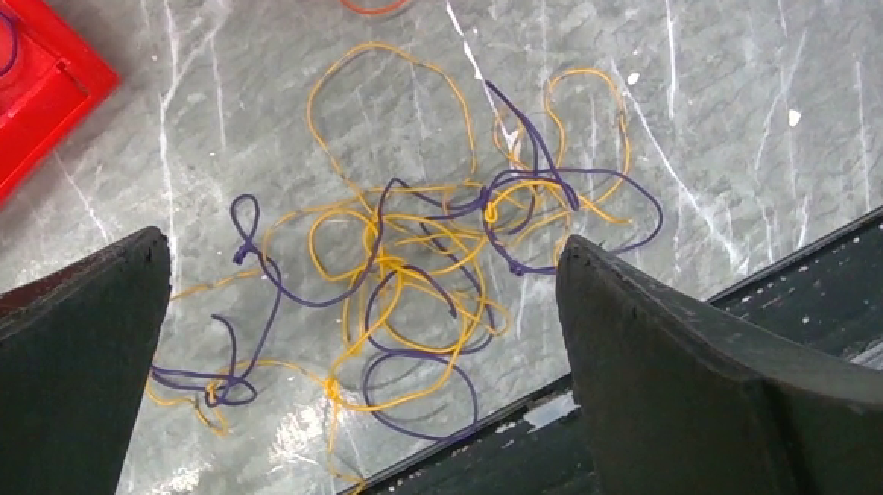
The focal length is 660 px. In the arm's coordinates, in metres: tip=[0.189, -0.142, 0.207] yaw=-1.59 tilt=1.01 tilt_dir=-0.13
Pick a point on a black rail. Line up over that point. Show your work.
Black rail: pixel (812, 299)
Going straight down, the gripper lands at: (310, 241)
Offset right in the image: about 0.296 m
Offset up in the image: about -0.030 m
Image right, in the arm's axes = (cos(yaw), sin(yaw)) = (cos(-1.59), sin(-1.59)) = (-0.019, -1.000)
Image up, in the arm's axes = (-sin(yaw), cos(yaw)) = (1.000, -0.019)
Move = offset right * image right + offset up * image up = 0.296 * (-0.019, -1.000) + (-0.030) * (1.000, -0.019) = (-0.036, -0.295) m
Target = tip + move = (0.189, -0.142) + (-0.036, -0.295) = (0.153, -0.437) m
Length of the move = sqrt((-0.036)^2 + (-0.295)^2) = 0.297 m
Lined up to begin with (within 0.02 m)? 0.297 >= 0.02, so no
